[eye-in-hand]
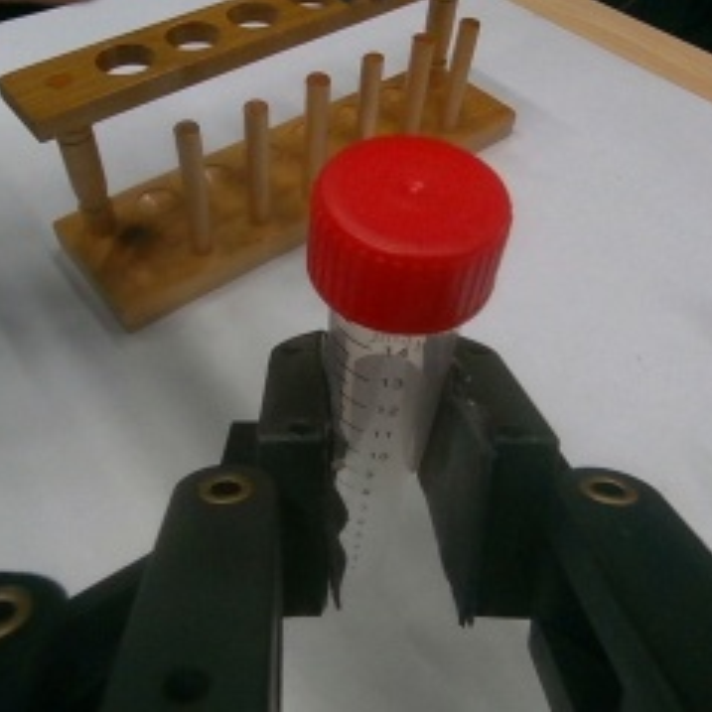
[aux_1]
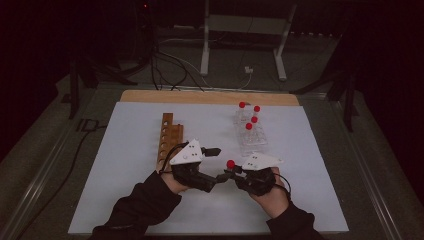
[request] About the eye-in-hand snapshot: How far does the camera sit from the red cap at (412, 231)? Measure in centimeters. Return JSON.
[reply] {"result_cm": 5.2}
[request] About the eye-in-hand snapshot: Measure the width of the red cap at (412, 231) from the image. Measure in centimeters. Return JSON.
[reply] {"result_cm": 1.6}
